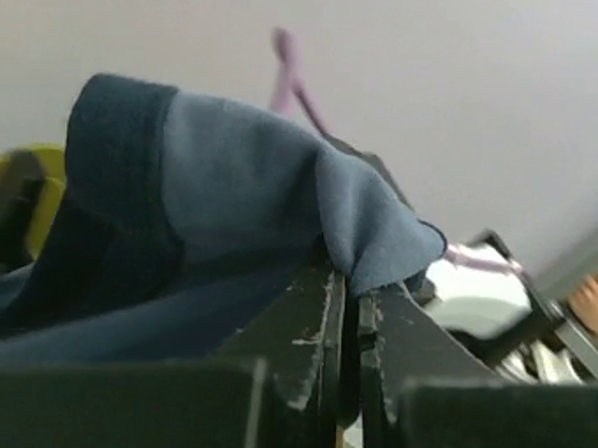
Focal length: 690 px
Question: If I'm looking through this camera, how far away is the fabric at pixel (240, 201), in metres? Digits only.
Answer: 0.137

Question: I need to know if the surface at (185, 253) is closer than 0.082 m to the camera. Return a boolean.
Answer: False

